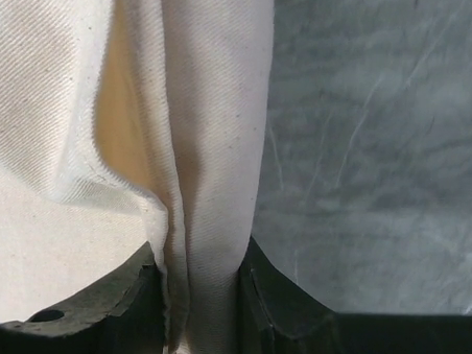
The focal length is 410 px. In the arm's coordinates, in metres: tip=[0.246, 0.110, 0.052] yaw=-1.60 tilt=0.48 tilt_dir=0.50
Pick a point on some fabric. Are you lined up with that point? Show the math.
Fabric: at (7, 29)
Going straight down, the gripper lands at: (202, 239)
Offset right in the image ≈ -0.068 m
Offset up in the image ≈ 0.070 m
Image right, in the arm's axes = (cos(yaw), sin(yaw)) = (cos(-1.60), sin(-1.60)) = (-0.029, -1.000)
Image up, in the arm's axes = (-sin(yaw), cos(yaw)) = (1.000, -0.029)
Move = offset right × image right + offset up × image up = -0.068 × (-0.029, -1.000) + 0.070 × (1.000, -0.029) = (0.072, 0.066) m
New position = tip + move = (0.246, 0.110) + (0.072, 0.066) = (0.318, 0.176) m
Distance to move = √(0.072² + 0.066²) = 0.098 m
Lined up (within 0.02 m)? 0.098 ≥ 0.02, so no
